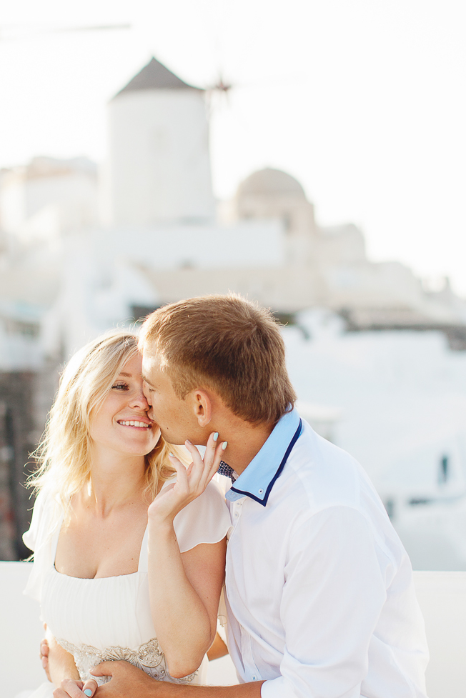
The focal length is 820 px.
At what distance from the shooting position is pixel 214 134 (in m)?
32.2

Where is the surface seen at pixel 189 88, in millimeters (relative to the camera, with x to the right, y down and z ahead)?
(-1662, -10038, 31964)

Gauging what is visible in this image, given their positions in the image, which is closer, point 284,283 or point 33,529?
point 33,529

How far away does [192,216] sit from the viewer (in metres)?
31.4

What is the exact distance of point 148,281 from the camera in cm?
2790

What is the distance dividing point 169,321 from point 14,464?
15.2 meters

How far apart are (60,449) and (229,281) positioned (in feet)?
89.7

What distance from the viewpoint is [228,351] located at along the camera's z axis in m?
1.57

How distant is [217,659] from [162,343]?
3.79 ft

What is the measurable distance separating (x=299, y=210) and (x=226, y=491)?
111ft

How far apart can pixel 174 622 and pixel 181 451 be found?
445mm

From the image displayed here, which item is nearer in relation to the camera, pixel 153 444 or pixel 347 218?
pixel 153 444

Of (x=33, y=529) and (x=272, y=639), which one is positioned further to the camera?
(x=33, y=529)

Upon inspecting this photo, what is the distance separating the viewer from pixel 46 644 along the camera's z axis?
2.03 metres

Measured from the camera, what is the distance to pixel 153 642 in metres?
1.78

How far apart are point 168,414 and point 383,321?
92.1 feet

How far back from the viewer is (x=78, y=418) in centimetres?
202

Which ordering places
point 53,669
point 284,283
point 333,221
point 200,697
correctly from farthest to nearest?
1. point 333,221
2. point 284,283
3. point 53,669
4. point 200,697

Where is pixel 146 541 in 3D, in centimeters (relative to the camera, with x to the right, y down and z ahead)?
(-19, 43, 181)

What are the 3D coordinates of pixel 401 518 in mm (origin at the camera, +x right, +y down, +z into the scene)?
(4236, 4262, 20503)

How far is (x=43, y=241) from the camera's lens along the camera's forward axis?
3437cm

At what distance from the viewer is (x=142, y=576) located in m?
1.78

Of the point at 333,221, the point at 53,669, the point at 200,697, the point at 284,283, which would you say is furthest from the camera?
the point at 333,221
